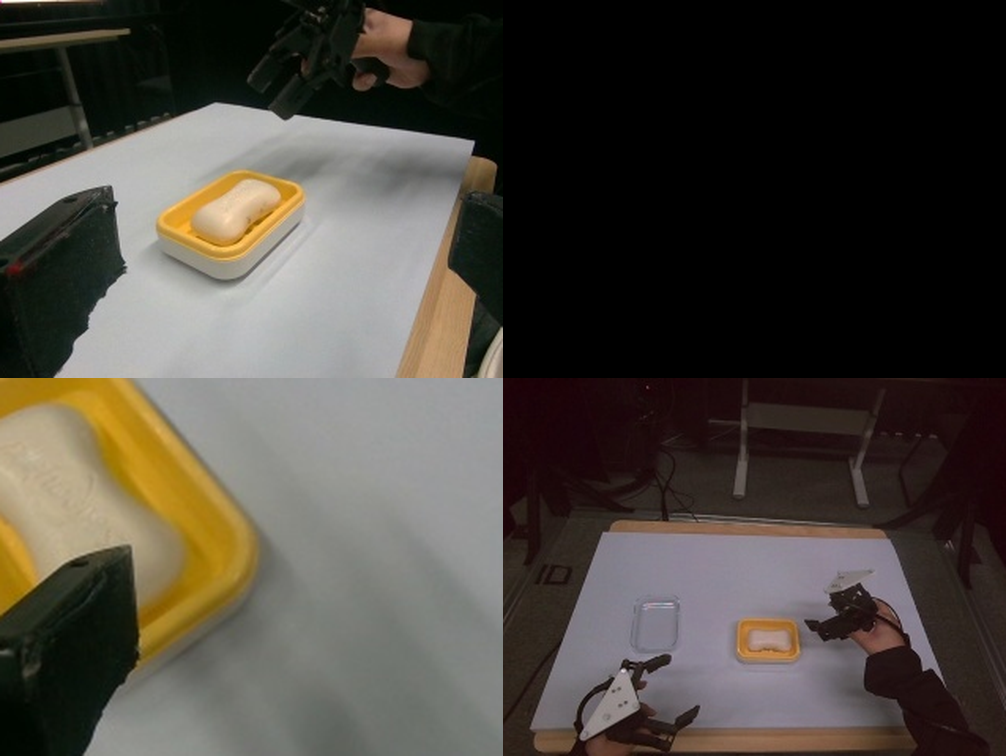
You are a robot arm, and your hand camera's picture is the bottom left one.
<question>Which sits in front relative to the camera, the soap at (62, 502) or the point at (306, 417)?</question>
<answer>the soap at (62, 502)</answer>
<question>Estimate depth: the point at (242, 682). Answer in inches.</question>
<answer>7.6 inches</answer>
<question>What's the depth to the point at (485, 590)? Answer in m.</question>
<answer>0.212 metres</answer>
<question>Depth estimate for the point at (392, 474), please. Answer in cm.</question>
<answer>23.1 centimetres</answer>
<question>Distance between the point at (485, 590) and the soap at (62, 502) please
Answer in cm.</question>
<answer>17.5 centimetres</answer>
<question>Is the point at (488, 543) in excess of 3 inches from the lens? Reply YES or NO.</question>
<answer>YES</answer>
